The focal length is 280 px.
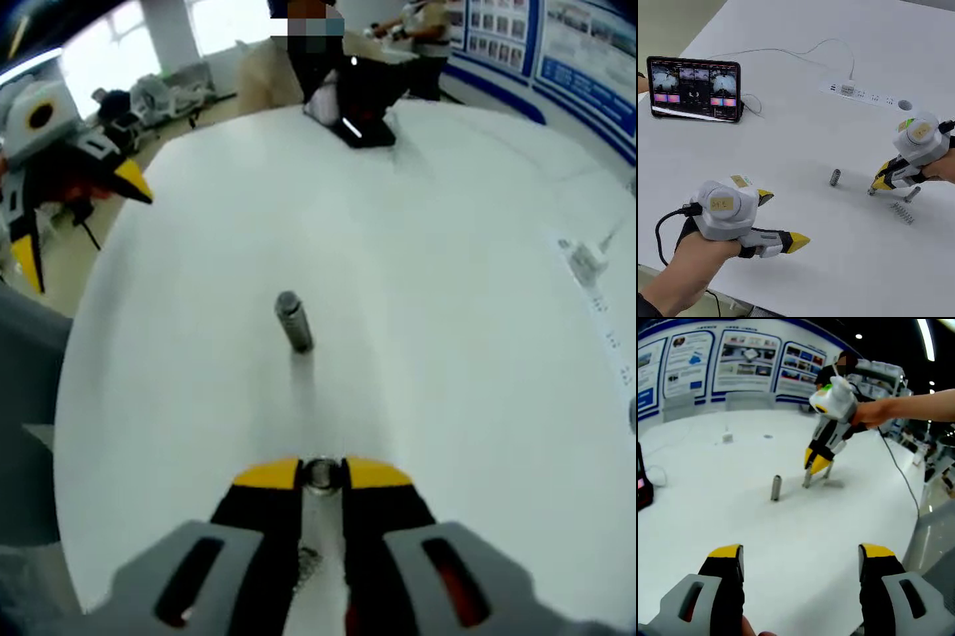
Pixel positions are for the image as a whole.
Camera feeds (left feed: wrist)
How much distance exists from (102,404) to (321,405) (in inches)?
7.68

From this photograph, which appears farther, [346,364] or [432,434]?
[346,364]

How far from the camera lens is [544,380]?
0.158m

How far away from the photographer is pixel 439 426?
0.156m

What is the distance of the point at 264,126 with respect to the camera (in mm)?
412

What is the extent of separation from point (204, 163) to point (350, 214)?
0.271 m

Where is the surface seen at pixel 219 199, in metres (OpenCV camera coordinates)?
(-0.119, -0.143, 0.299)

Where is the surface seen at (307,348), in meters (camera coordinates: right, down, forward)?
(-0.007, 0.020, 0.188)

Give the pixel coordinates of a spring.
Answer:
(320, 475)

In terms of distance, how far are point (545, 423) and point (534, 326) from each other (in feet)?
0.266

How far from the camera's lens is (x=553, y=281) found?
0.653 ft

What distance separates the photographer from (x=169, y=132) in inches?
104.69

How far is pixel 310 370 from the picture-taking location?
18.5 centimetres

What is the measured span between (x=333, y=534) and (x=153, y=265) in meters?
0.292

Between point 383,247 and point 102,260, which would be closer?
point 383,247

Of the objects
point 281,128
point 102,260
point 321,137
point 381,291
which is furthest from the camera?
point 281,128

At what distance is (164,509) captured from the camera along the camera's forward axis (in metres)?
0.140

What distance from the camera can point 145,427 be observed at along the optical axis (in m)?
0.172
